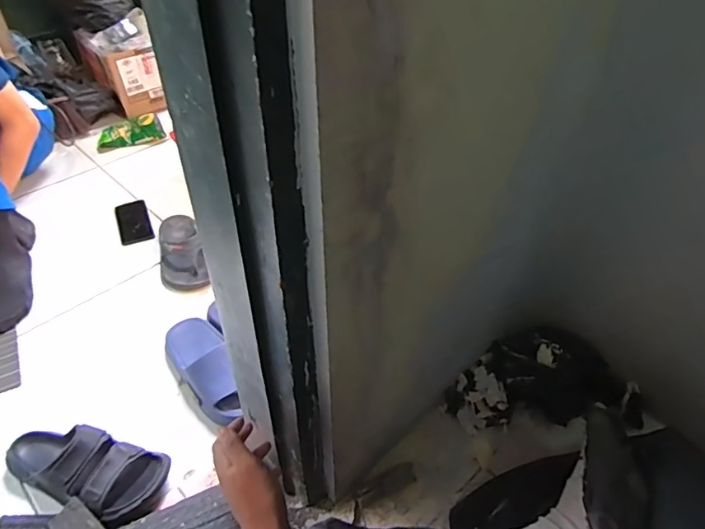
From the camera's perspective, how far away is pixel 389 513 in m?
0.766

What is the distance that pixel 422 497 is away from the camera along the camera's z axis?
30.53 inches

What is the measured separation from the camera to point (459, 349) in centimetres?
89.1

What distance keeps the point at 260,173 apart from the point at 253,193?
0.027m

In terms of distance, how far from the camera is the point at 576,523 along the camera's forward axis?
1.985 feet

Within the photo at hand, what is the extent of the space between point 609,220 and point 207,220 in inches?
26.57

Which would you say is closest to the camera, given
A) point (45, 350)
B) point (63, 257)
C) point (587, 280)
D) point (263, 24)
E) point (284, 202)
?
point (263, 24)

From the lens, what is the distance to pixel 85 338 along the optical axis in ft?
3.724

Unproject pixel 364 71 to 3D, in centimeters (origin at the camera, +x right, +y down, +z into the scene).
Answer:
(0.8, -13.6, 35.9)

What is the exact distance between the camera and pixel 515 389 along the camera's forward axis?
879 millimetres

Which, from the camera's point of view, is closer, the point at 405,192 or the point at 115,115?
the point at 405,192

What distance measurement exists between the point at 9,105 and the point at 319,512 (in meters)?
1.104

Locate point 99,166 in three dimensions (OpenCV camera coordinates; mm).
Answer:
(-753, -293, 1516)

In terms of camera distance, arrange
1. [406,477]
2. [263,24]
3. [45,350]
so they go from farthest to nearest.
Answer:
1. [45,350]
2. [406,477]
3. [263,24]

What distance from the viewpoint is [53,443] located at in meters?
0.819

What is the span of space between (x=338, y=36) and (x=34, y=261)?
1153mm

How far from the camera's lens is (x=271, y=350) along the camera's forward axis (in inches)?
21.32

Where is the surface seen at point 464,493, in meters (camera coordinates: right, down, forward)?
(0.174, 0.353, 0.788)

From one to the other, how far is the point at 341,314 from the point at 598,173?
56.2 centimetres

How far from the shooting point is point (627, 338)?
866mm

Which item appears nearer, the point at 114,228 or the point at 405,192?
the point at 405,192

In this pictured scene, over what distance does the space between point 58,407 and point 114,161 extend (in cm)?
78.4

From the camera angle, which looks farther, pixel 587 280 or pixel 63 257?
pixel 63 257
